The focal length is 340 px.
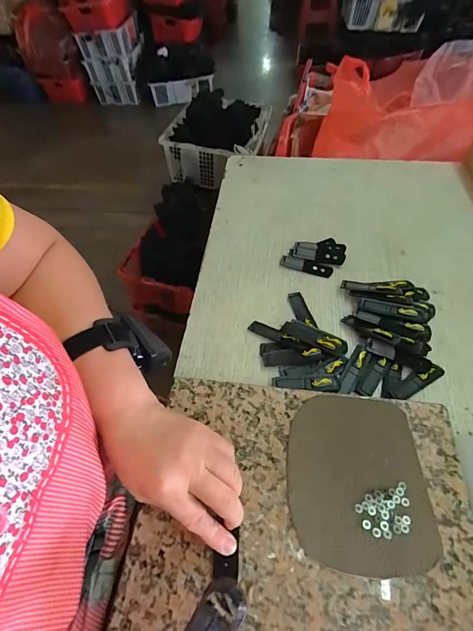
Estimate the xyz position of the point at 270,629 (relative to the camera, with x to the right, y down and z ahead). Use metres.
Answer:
(0.026, 0.240, 0.263)

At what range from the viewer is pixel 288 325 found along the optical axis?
44.8 cm

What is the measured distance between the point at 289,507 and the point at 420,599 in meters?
0.116

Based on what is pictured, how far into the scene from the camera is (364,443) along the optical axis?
1.115 ft

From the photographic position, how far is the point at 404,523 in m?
0.298

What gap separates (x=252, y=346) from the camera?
0.448 metres

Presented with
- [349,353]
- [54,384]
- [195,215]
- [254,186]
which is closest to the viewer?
[54,384]

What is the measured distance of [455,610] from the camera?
26.6 centimetres

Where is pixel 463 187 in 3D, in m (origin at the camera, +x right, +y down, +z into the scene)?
(0.436, -0.247, 0.661)

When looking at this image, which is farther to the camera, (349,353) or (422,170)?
(422,170)

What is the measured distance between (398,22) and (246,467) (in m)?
2.617

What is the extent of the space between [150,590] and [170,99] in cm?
279.2

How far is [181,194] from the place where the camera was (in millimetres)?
1109

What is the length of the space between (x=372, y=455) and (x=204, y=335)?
24.0cm

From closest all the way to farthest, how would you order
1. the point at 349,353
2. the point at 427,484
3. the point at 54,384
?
the point at 54,384 → the point at 427,484 → the point at 349,353

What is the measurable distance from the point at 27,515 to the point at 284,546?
20.5 cm

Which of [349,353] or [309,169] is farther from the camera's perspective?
[309,169]

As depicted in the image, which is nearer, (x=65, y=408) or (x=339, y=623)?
(x=65, y=408)

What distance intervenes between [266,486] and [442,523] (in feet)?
0.510

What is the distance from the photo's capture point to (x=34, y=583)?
21.8 centimetres

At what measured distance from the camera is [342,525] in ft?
0.984

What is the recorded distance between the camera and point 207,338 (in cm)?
45.4

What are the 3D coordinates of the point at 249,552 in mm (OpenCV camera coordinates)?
(11, 201, 291)
